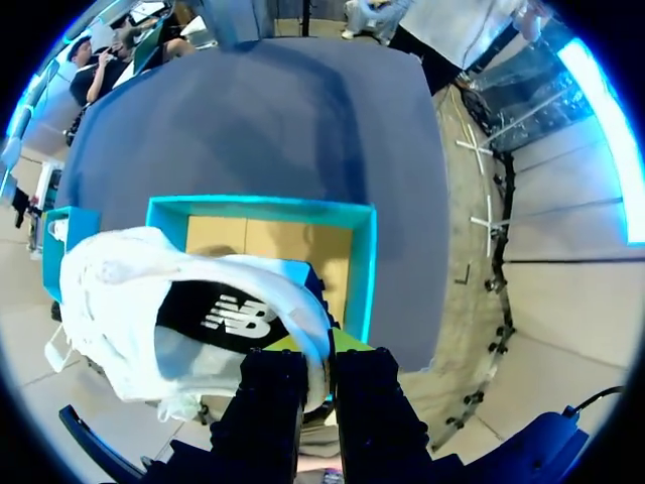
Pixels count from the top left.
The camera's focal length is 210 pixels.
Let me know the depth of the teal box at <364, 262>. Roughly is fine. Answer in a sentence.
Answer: Along the camera's viewing axis, the teal box at <364, 262> is 31 cm out.
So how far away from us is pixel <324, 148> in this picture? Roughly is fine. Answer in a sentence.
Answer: In this image, the depth of pixel <324, 148> is roughly 43 cm.
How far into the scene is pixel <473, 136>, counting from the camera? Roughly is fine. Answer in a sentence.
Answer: From the viewpoint of this photo, pixel <473, 136> is 129 cm away.
